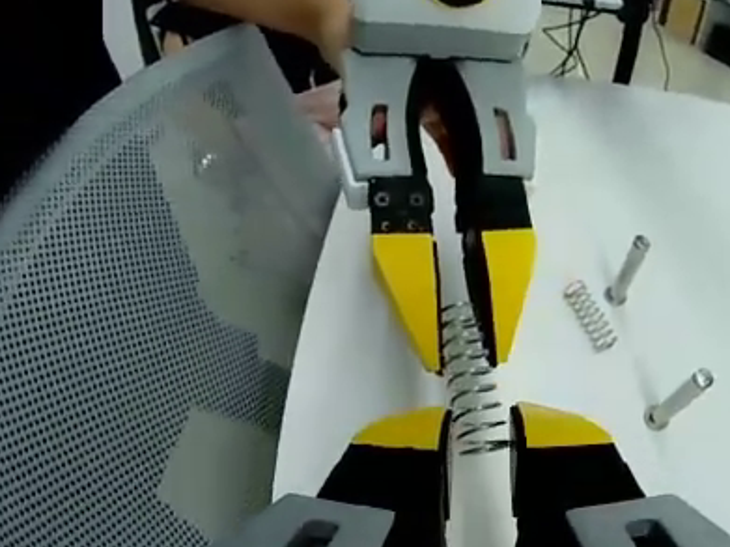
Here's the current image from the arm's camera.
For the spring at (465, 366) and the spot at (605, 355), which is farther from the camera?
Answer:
Farther: the spot at (605, 355)
